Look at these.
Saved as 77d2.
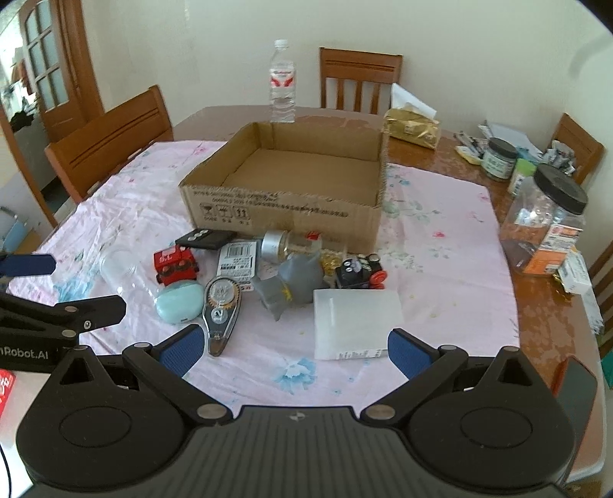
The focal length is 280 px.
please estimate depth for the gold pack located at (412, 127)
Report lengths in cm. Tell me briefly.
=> Its depth is about 55.0 cm.
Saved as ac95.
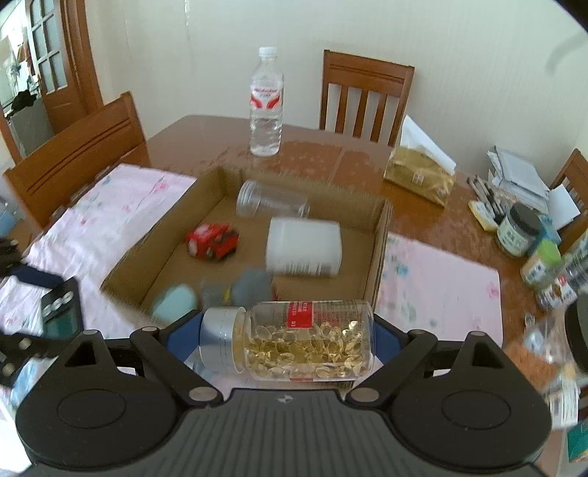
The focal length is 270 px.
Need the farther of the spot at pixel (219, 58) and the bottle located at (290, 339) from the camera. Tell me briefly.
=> The more distant is the spot at pixel (219, 58).
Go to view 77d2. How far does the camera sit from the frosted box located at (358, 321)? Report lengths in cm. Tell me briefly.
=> Somewhere near 24.7 cm.
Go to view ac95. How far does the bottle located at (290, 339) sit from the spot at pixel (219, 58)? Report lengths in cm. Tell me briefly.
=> About 146.9 cm, straight-line.
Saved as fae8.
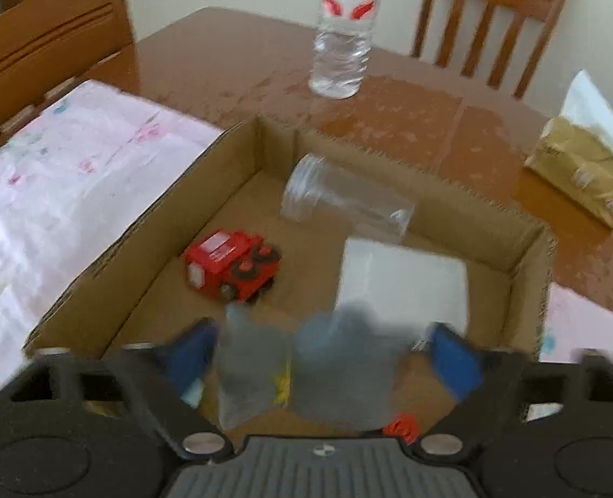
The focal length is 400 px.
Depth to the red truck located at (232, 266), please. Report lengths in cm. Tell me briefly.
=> It's 25.3 cm away.
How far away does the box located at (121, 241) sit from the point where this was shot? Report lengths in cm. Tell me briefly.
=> Roughly 22.9 cm.
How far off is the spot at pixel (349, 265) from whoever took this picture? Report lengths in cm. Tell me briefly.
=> Looks like 25.0 cm.
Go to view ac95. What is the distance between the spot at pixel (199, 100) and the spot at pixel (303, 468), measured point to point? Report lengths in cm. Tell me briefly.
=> roughly 166.5 cm
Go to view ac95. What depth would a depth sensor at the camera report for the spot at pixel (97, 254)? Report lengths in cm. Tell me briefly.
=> I'd say 34.8 cm.
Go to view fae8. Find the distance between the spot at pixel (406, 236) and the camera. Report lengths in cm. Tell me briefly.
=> I'd say 32.0 cm.
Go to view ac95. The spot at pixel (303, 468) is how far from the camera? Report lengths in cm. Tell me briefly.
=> About 3.5 cm from the camera.
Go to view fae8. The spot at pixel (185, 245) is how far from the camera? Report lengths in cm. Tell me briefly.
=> 29.8 cm from the camera.
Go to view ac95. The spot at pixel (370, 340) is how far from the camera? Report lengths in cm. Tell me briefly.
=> Roughly 11.5 cm from the viewpoint.
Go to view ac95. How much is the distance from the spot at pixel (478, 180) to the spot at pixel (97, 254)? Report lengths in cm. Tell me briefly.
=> About 76.4 cm.
